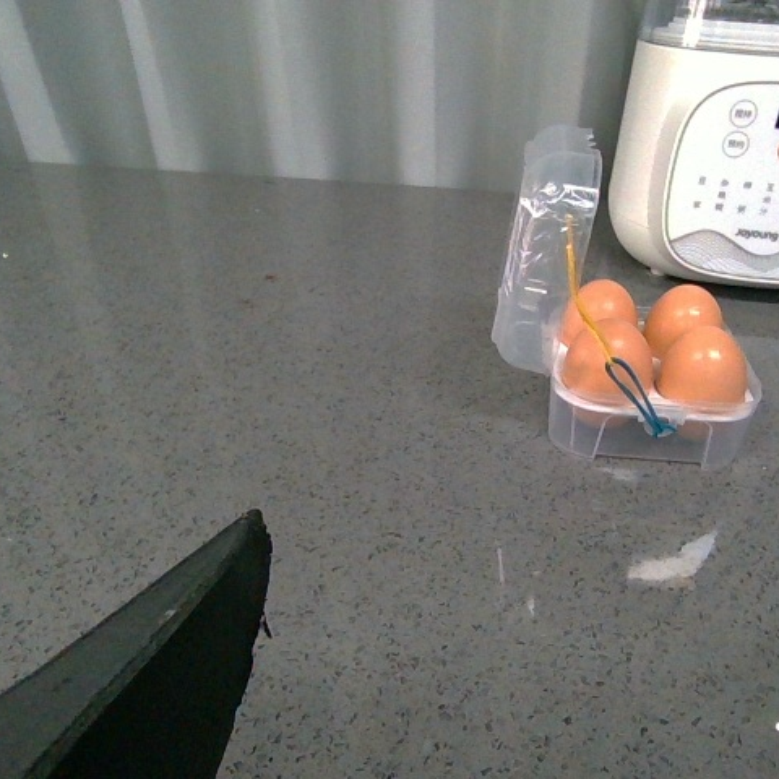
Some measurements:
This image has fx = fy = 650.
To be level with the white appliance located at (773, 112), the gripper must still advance 14.6 inches.
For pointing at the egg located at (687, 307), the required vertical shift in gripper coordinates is down.
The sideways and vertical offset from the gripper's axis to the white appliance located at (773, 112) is 7.2 inches right and 0.9 inches up.
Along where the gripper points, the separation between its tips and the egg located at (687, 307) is 9.3 inches.
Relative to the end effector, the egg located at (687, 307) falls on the right.
